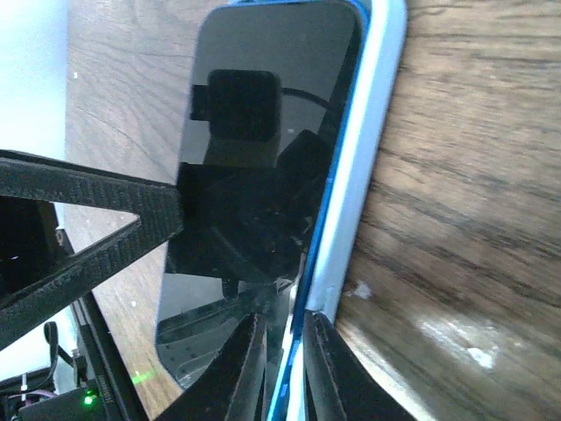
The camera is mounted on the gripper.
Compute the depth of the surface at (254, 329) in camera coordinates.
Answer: 0.081 meters
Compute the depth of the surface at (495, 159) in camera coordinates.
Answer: 0.071 meters
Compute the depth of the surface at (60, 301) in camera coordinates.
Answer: 0.107 meters
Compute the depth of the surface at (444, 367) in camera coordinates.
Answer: 0.082 meters
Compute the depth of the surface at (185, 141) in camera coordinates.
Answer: 0.129 meters
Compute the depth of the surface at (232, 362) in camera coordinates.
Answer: 0.065 meters
